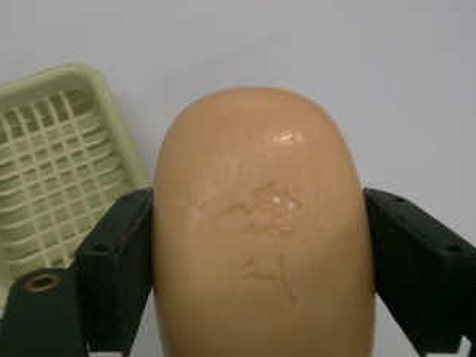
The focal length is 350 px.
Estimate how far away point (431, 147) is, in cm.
21.8
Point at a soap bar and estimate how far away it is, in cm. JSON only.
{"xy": [262, 262], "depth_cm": 7.5}
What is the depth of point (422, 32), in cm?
25.8
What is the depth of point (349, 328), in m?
0.077
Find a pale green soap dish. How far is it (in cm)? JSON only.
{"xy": [45, 160], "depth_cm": 18.8}
